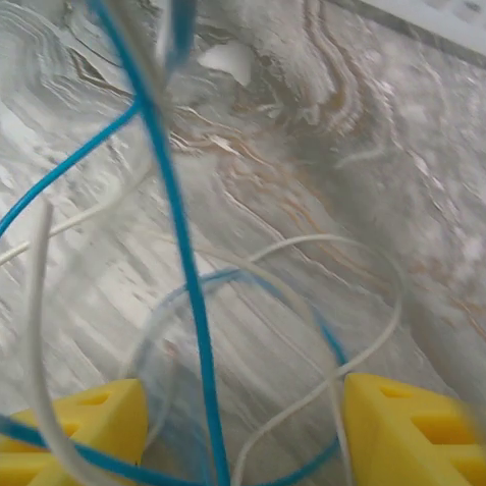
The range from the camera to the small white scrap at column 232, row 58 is 14.7 cm.
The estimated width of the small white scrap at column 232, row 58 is 1.8 cm.
